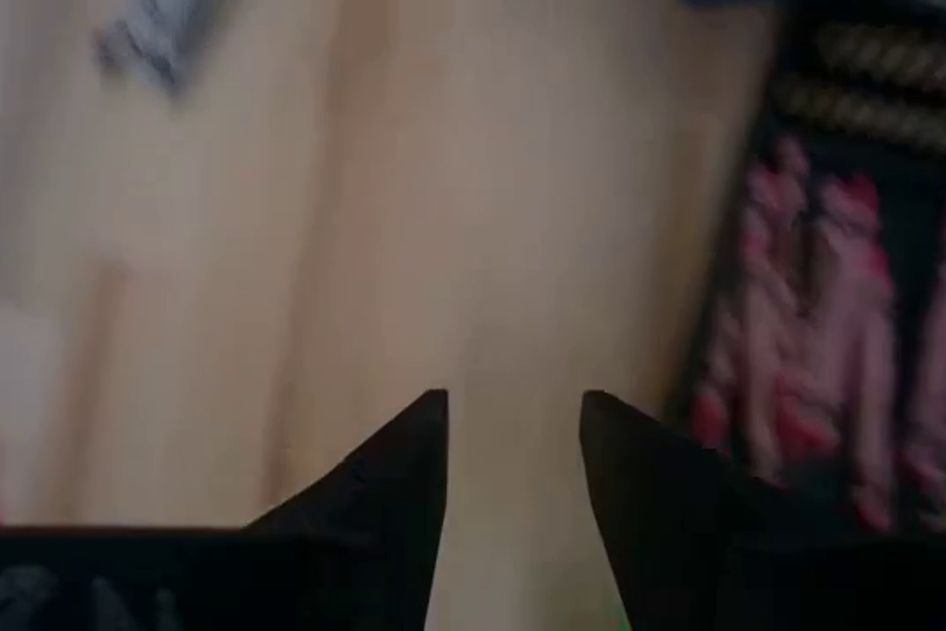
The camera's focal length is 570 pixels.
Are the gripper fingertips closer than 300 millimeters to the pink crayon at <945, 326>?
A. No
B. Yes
B
